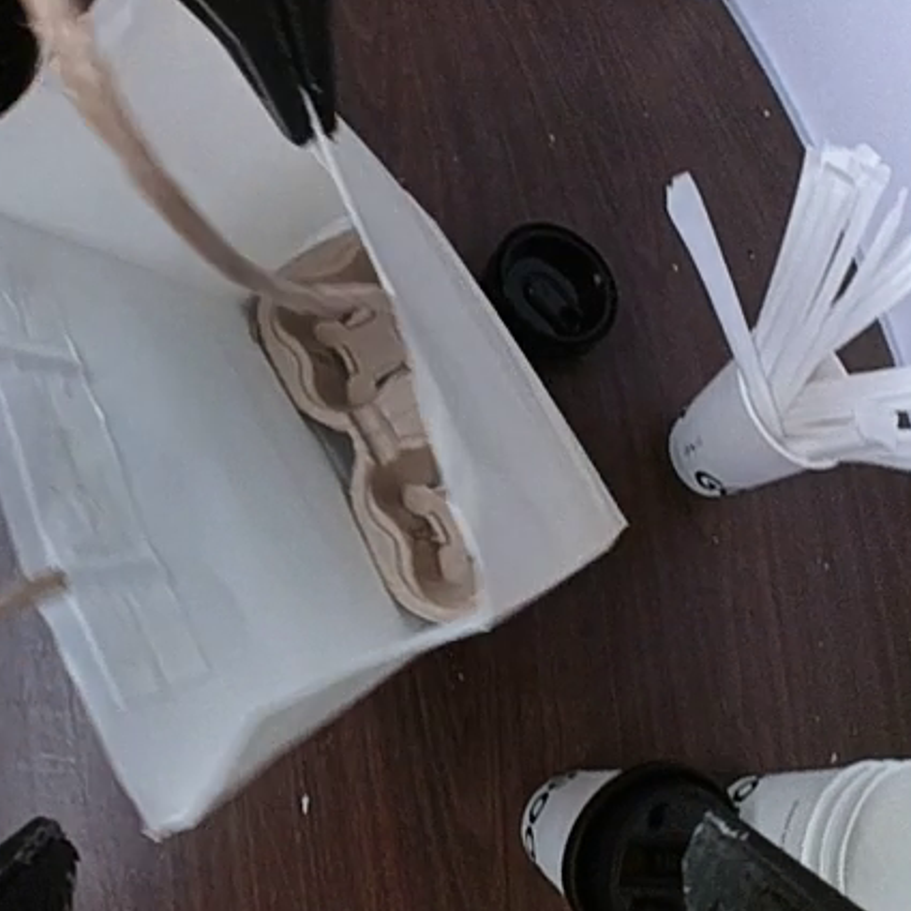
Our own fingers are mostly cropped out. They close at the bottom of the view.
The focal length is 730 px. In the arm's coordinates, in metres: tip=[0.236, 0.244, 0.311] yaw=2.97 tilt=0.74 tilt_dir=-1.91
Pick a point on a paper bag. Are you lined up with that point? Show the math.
Paper bag: pixel (223, 616)
Spot straight below the gripper: (302, 753)
Error right in the picture ≈ -0.032 m
Error up in the picture ≈ 0.054 m
Picture right, in the arm's axes = (cos(yaw), sin(yaw)) = (cos(2.97), sin(2.97)) = (-0.985, 0.171)
Picture up, in the arm's axes = (-sin(yaw), cos(yaw)) = (-0.171, -0.985)
Move = error right * picture right + error up * picture up = -0.032 * (-0.985, 0.171) + 0.054 * (-0.171, -0.985) = (0.022, -0.059) m
Goal = tip + move = (0.236, 0.244) + (0.022, -0.059) = (0.258, 0.185) m
Distance to move = sqrt(0.022^2 + (-0.059)^2) = 0.063 m
Lined up (within 0.02 m)? 0.063 >= 0.02, so no
